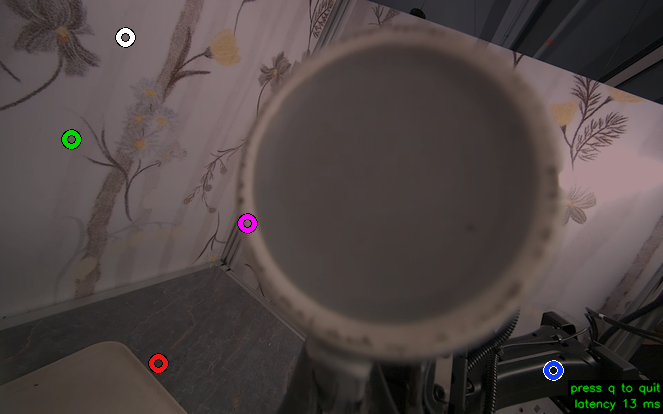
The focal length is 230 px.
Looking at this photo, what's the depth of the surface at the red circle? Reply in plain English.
Somewhere near 439 mm.
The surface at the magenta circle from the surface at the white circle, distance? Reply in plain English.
roughly 517 mm
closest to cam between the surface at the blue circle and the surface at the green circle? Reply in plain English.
The surface at the blue circle is nearer the lens.
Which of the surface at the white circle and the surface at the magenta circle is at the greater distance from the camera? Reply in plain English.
The farther one is the surface at the white circle.
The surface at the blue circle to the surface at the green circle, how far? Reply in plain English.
That's roughly 747 mm.
